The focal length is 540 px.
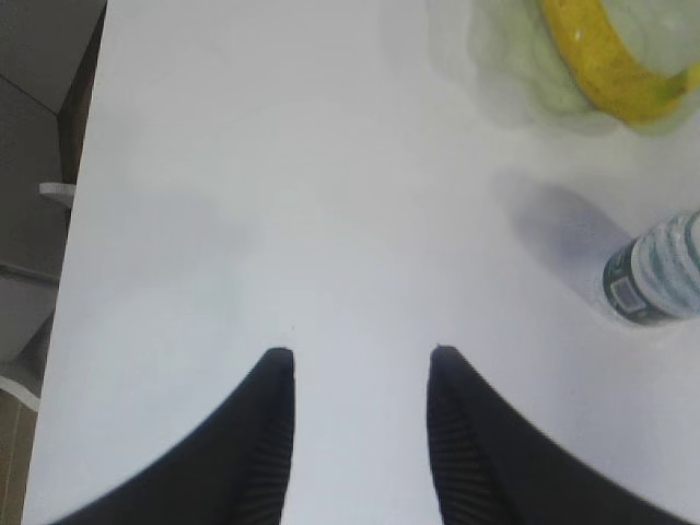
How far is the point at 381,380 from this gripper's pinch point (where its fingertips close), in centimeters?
28.5

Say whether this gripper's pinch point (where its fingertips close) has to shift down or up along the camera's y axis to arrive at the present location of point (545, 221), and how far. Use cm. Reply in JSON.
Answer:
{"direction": "up", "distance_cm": 4.9}

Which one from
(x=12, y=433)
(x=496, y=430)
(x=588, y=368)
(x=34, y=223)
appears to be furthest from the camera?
(x=12, y=433)

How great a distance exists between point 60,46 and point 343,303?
3.785ft

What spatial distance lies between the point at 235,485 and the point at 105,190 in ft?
1.454

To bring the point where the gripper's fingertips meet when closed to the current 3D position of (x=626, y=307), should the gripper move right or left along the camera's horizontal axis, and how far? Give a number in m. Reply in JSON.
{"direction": "right", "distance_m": 0.173}

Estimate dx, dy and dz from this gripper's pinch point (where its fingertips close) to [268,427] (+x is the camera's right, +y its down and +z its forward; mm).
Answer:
(-16, 0, -27)

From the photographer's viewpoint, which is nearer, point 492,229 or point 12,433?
point 492,229

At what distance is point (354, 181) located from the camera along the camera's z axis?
1.436 feet

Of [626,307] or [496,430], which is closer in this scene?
[496,430]

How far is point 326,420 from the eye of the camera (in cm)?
39.4

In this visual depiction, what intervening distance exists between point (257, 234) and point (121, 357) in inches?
5.59

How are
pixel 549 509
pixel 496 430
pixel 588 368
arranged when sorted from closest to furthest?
pixel 549 509, pixel 496 430, pixel 588 368

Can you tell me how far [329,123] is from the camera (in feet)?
1.487

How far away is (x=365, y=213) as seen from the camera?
0.430 m

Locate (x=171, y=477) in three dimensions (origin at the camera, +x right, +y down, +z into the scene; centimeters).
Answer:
(-2.4, 3.1, 7.2)

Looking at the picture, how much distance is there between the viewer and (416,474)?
14.87 inches

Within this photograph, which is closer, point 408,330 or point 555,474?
point 555,474

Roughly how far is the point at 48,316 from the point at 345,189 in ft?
3.276

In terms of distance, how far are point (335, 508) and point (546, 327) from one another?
197 millimetres

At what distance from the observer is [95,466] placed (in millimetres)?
407

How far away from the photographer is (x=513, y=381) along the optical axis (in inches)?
15.17

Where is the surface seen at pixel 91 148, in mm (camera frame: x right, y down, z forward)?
(-226, -84, 474)

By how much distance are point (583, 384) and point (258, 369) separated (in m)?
0.335

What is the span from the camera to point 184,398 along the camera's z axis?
0.411 m

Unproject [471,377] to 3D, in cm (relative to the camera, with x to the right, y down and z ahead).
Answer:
(2.3, 2.5, 10.2)

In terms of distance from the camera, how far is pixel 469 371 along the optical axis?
10.5cm
